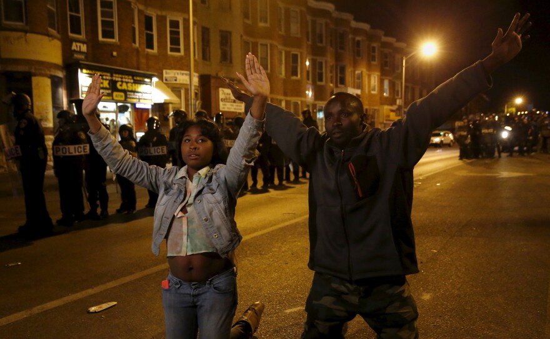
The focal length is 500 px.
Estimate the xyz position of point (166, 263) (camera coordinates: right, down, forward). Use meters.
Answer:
(-1.38, 1.19, 6.33)

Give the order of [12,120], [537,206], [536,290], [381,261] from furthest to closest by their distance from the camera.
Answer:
[12,120]
[537,206]
[536,290]
[381,261]

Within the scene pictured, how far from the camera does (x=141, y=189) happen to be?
14.5 m

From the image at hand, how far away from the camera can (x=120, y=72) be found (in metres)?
22.6

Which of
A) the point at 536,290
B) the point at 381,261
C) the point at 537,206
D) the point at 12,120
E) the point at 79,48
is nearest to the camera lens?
the point at 381,261

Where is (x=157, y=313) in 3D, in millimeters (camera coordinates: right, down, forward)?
(-1092, 1330, 4602)

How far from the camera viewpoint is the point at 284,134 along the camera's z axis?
2.95 metres

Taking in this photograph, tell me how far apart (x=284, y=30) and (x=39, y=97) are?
75.5ft

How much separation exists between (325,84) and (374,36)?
1324 cm

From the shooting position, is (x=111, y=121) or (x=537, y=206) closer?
(x=537, y=206)

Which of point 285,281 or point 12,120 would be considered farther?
point 12,120

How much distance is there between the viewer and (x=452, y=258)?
20.7 ft

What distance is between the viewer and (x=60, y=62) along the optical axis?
19.8m

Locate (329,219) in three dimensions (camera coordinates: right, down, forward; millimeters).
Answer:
(302, 281, 2773)

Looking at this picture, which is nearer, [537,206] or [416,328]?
[416,328]

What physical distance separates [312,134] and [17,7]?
1862cm

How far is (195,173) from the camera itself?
2.91 m

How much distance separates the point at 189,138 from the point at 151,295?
274cm

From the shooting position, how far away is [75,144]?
8797mm

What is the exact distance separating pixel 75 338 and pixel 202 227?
210 cm

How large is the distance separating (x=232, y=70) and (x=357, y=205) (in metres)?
29.2

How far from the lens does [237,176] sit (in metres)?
2.79

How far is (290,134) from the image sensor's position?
294cm
